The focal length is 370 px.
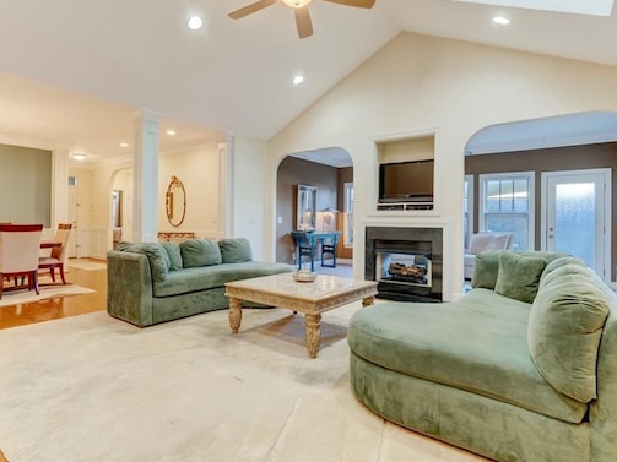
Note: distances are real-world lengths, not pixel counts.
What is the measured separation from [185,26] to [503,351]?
4278 mm

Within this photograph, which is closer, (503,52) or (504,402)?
(504,402)

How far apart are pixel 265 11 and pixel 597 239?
22.9ft

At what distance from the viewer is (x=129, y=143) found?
23.5ft

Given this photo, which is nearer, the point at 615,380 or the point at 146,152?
the point at 615,380

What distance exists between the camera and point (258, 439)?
1895 mm

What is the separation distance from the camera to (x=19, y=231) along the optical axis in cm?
460

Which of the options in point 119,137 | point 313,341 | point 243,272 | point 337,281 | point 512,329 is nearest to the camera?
point 512,329

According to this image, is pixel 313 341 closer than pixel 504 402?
No

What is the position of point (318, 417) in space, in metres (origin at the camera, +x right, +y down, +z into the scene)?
(0.05, 1.06, 2.13)

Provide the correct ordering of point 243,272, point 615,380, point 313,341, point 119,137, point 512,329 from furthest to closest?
point 119,137, point 243,272, point 313,341, point 512,329, point 615,380

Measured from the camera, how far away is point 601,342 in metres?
1.60

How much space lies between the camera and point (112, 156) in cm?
842

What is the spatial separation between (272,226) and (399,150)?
8.92 feet

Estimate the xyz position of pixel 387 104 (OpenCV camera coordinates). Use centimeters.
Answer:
(118, -194, 565)

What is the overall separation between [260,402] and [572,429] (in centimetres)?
155

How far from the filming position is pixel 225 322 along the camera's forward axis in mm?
3893

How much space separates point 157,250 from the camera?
380 cm

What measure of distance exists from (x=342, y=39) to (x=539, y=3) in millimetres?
2408

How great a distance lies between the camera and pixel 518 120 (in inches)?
184

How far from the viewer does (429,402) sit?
6.42 ft

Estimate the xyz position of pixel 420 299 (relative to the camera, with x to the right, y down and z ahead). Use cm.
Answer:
(155, 96, 530)

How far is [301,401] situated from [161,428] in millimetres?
826
